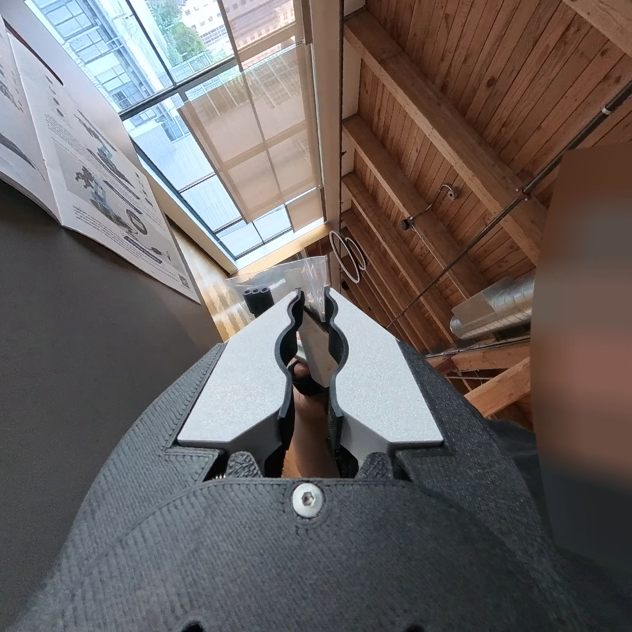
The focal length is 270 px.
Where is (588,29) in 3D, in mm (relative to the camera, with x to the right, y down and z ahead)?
(1593, -1676, 1551)

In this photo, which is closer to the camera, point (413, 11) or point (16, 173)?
point (16, 173)

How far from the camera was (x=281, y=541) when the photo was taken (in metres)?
0.045

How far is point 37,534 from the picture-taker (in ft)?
0.344

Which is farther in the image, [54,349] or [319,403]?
[319,403]

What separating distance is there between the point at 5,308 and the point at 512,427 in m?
0.511

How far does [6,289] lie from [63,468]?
0.100 m

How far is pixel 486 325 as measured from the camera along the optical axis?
107.73 inches

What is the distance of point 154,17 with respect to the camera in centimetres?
249.7

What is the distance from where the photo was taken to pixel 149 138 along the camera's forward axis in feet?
10.977

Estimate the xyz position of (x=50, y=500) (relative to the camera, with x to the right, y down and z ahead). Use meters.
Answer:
(-0.114, 0.079, 0.114)

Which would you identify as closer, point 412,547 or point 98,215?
point 412,547

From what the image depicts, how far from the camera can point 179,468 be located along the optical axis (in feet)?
0.194

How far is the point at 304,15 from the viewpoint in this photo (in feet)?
9.270

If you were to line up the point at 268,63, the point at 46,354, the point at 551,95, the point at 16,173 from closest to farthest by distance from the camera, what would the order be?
the point at 46,354
the point at 16,173
the point at 551,95
the point at 268,63

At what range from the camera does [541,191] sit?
7.363 feet

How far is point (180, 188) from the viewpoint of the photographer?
13.587 feet

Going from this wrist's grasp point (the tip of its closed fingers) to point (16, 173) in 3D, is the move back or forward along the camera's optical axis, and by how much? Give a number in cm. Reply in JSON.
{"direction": "forward", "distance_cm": 2.7}

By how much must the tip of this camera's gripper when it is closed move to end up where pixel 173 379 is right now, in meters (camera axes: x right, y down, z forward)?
(-0.130, 0.073, 0.090)

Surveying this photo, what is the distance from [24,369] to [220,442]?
0.138 metres

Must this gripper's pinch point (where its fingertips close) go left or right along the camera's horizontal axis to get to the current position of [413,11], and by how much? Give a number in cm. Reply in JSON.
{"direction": "right", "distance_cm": 91.4}

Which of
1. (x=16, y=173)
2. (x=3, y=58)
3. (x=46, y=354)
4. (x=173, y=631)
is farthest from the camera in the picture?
(x=3, y=58)

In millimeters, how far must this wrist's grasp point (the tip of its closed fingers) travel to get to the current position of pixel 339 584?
125

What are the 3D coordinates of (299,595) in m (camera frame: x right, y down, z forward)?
(-0.002, 0.042, 0.040)

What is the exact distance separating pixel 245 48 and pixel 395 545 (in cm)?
421.1

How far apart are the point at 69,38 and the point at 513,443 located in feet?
13.673

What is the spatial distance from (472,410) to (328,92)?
4.674m
